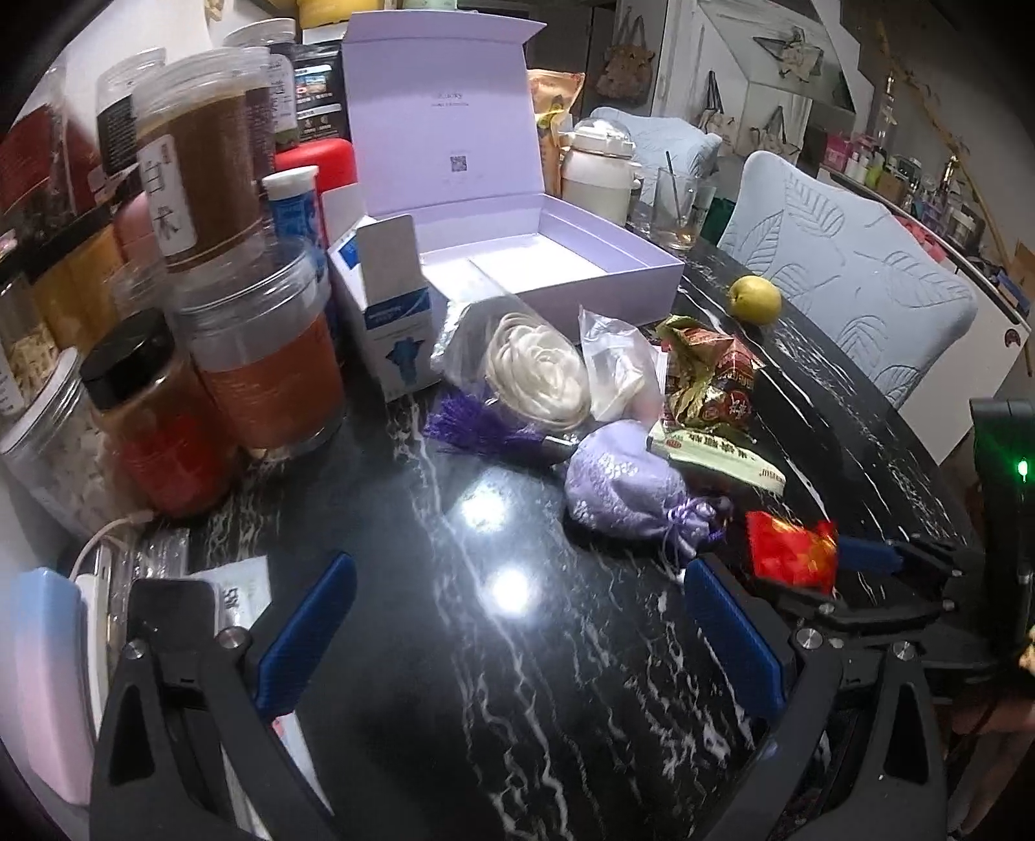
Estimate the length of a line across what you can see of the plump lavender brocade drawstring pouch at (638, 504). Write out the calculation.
Real size ≈ 4.4 cm
Endpoints: (611, 536), (671, 466)
Apparent size = √((671 − 611)² + (536 − 466)²) = 92 px
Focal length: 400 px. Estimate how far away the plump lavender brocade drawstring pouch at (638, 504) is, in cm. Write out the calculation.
Distance from the camera = focal length × real size / apparent size = 400 × 4.4 / 92 = 19.1 cm
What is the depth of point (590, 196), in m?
0.42
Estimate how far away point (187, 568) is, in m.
0.15
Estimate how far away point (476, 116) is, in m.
0.34
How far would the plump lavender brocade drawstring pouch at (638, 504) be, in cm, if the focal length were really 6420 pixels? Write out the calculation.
Distance from the camera = focal length × real size / apparent size = 6420 × 4.4 / 92 = 307.0 cm
